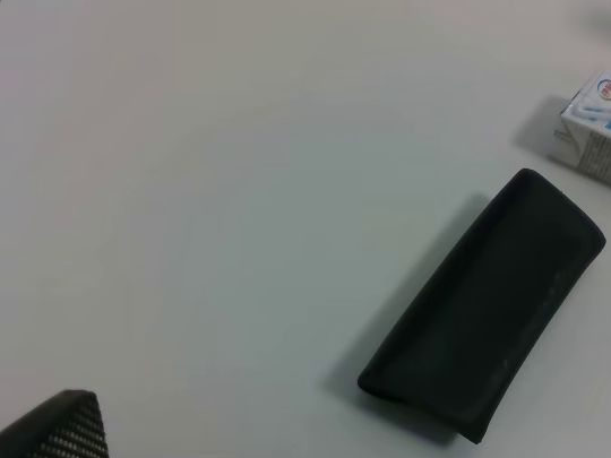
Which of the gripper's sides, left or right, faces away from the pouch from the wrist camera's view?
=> Left
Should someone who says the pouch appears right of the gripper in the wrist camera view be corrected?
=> No
